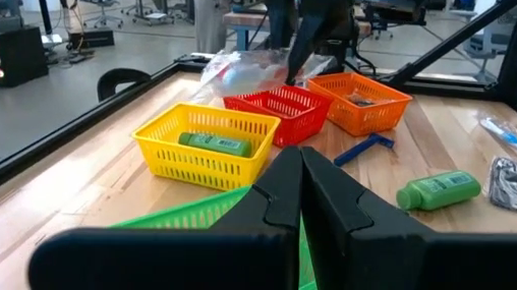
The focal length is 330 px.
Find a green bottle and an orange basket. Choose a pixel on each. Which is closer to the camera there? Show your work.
Green bottle: at (432, 192), depth ≈ 35.6 cm
Orange basket: at (361, 121), depth ≈ 50.1 cm
Comparison: 35.6 < 50.1
Closer to the camera: green bottle
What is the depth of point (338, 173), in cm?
8.3
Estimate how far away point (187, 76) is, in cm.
77.1
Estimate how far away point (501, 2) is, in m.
0.632
